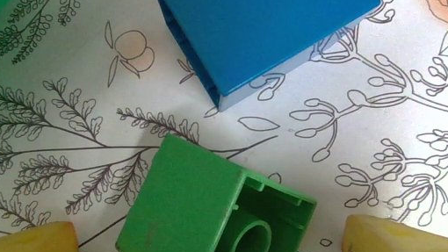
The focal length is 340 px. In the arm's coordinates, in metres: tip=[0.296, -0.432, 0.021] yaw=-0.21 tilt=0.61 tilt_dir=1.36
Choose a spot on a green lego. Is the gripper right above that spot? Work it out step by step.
Green lego: pixel (213, 243)
Spot straight below the gripper: (210, 235)
Error right in the picture ≈ 0.000 m
Error up in the picture ≈ 0.004 m
Picture right, in the arm's axes = (cos(yaw), sin(yaw)) = (cos(-0.21), sin(-0.21)) = (0.978, -0.208)
Picture up, in the arm's axes = (-sin(yaw), cos(yaw)) = (0.208, 0.978)
Move = error right × picture right + error up × picture up = 0.000 × (0.978, -0.208) + 0.004 × (0.208, 0.978) = (0.001, 0.004) m
Target = tip + move = (0.296, -0.432) + (0.001, 0.004) = (0.297, -0.428) m
Distance to move = √(0.001² + 0.004²) = 0.004 m
Lined up (within 0.02 m)? 0.004 < 0.02, so yes
